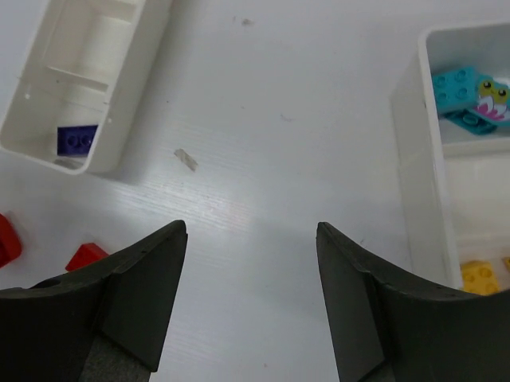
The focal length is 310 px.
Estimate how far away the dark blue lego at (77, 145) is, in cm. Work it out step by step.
Physical size: about 3.4 cm
Edge pixels: (77, 126), (77, 157)
Size in the image = 157 - 126 = 31 px
Depth = focal length * physical size / size in the image = 310 * 3.4 / 31 = 34.0 cm
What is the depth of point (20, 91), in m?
0.297
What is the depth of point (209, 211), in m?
0.331
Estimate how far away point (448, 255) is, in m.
0.225
